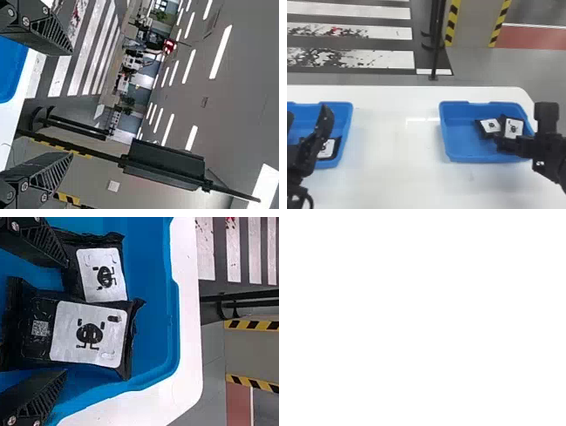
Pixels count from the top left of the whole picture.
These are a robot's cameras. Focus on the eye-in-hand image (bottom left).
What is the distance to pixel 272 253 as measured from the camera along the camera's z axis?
356.0cm

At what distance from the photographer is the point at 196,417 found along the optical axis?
1.866 m

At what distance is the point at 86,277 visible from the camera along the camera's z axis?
0.201 metres

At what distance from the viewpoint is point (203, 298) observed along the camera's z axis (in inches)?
60.45

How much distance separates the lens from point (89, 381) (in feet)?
0.618

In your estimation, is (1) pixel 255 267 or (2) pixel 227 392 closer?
(2) pixel 227 392

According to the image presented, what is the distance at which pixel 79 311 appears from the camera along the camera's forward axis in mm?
170

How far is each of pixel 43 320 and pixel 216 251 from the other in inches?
89.80

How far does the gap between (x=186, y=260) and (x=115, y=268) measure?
0.230 meters

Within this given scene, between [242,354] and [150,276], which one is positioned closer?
[150,276]

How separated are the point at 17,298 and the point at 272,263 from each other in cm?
441.9

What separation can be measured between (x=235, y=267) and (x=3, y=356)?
2.717 meters

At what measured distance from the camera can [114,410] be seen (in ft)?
0.915

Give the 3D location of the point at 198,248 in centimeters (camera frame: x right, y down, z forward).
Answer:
(57.1, -70.9, 183.8)

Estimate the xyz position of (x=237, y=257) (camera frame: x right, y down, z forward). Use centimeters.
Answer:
(129.1, -84.6, 249.1)

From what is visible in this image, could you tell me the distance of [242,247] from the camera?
2577 mm

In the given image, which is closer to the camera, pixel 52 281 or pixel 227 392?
pixel 52 281

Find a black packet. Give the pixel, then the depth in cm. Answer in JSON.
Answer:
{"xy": [89, 335], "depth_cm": 17.1}
